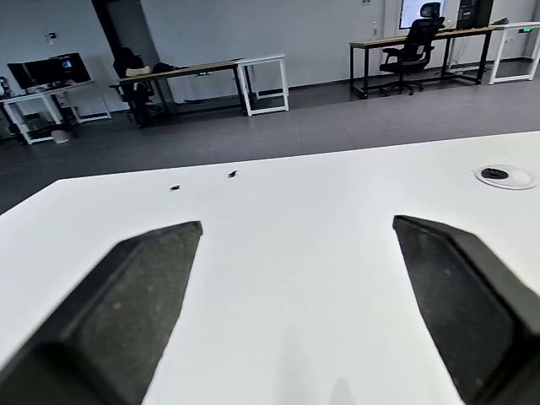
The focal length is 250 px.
depth separation pixel (216,368) to pixel (502,184): 125mm
farther from viewpoint pixel (81,309) vs pixel (479,193): pixel (479,193)
measured depth of pixel (344,326): 186mm
estimated depth of pixel (277,366): 170mm
